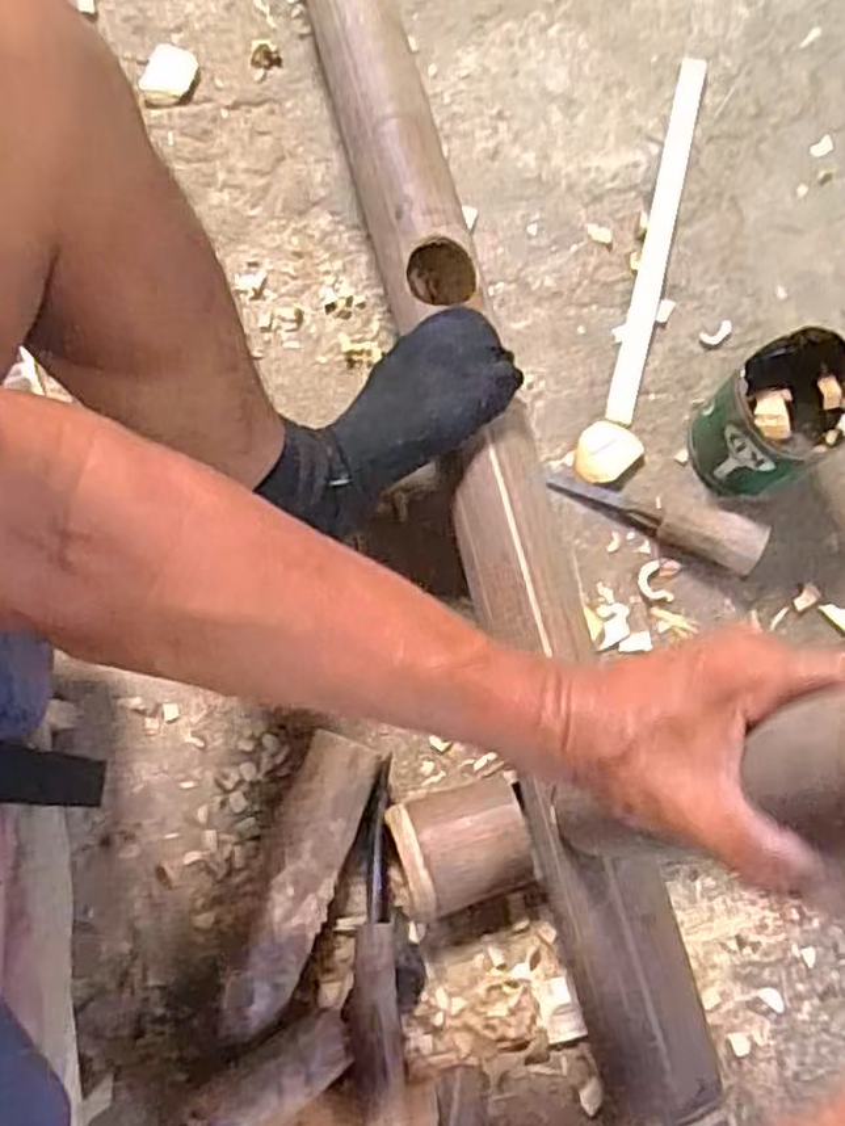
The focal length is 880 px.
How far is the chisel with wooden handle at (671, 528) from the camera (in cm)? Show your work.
Edges: (546, 469), (761, 558)
Actual size ≈ 19.4 cm
Size in the image = √((761 − 546)² + (558 − 469)²) = 233 px
Depth = focal length × actual size / size in the image = 880 × 19.4 / 233 = 73.3 cm
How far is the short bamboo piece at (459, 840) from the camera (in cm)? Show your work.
Edges: (401, 866), (529, 831)
Actual size ≈ 9.6 cm
Size in the image = √((529 − 401)² + (866 − 831)²) = 133 px
Depth = focal length × actual size / size in the image = 880 × 9.6 / 133 = 63.5 cm
